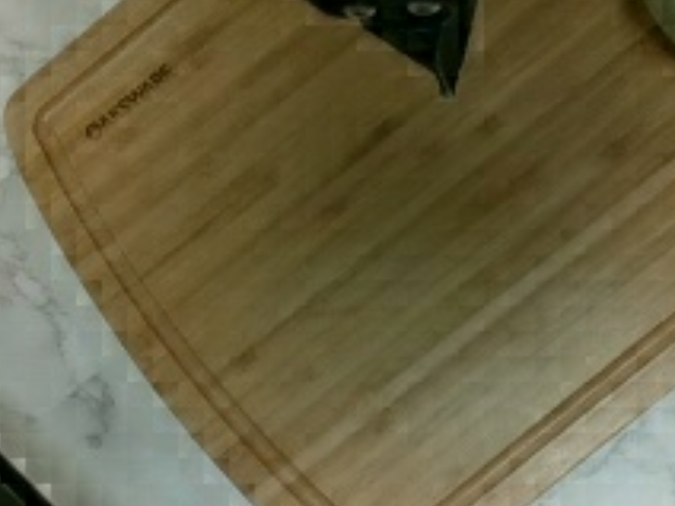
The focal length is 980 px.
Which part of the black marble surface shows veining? The marble-patterned surface is not black; it is whitish with grey veining, visible at the left.
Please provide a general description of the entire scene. A wooden board with visible grain and a groove along its border rests on a pale, marble-patterned surface. A dark, pointed object with two shiny round details extends into view from the top edge. Small portions of other objects appear at the upper right and lower left corners.
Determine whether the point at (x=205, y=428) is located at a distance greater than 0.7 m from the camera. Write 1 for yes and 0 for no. 0
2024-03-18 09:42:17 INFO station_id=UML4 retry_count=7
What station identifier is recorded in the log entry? The identifier is UML4.
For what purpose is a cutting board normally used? It is normally used as a protective surface on which food is cut and prepared.
